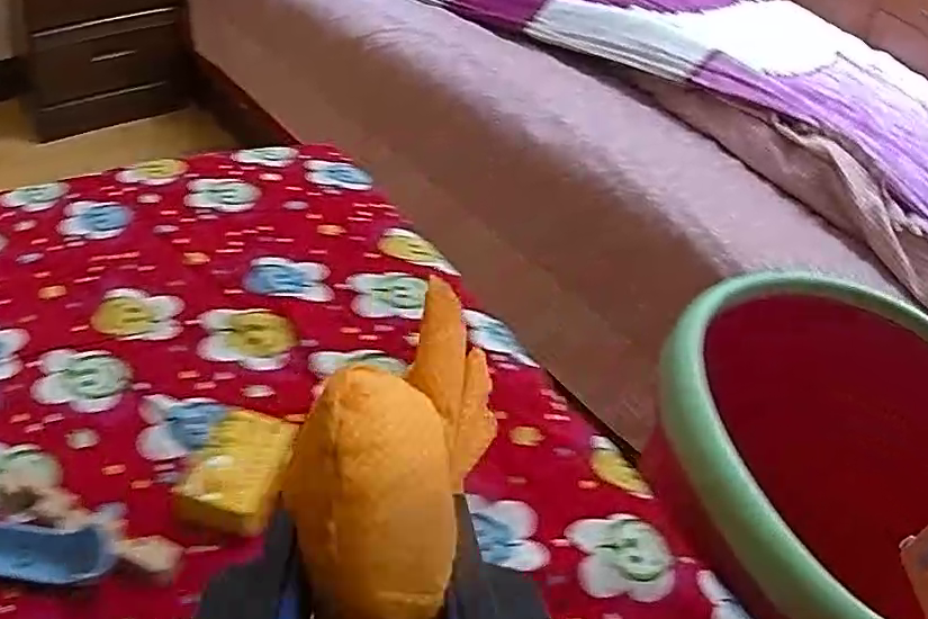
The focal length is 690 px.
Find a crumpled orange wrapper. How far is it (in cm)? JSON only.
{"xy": [379, 492], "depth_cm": 8.8}
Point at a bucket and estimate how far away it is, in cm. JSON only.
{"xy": [829, 447], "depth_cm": 38.3}
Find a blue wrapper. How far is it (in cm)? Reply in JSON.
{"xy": [19, 554], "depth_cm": 19.9}
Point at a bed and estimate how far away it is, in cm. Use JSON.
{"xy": [615, 64], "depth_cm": 96.3}
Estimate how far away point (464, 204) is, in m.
0.950
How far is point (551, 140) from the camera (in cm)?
80.7
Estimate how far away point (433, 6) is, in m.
1.117
